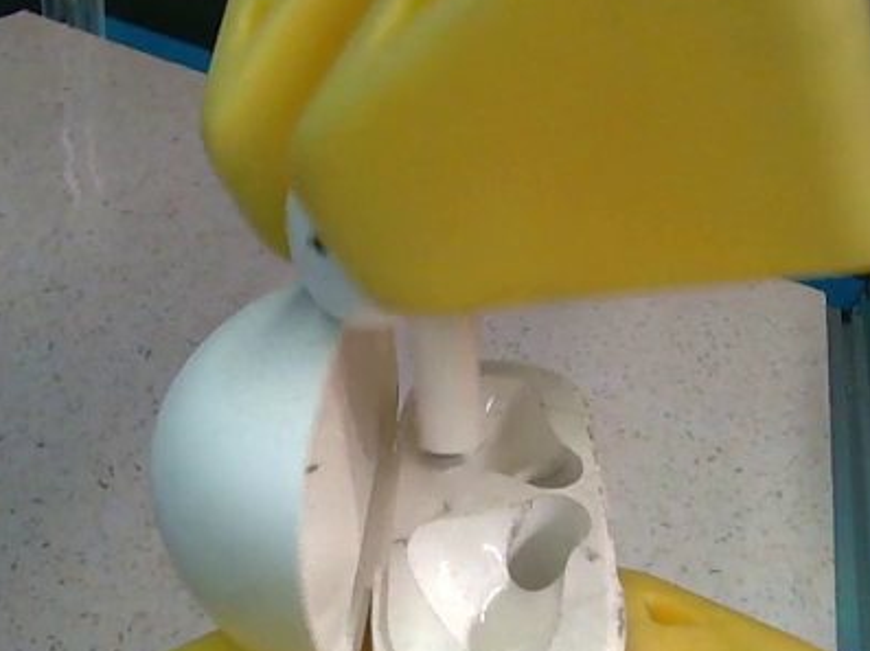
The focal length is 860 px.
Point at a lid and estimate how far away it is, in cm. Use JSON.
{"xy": [277, 424], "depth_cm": 6.1}
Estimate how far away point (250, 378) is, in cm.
6.5
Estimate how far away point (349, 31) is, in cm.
7.2
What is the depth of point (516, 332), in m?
0.512
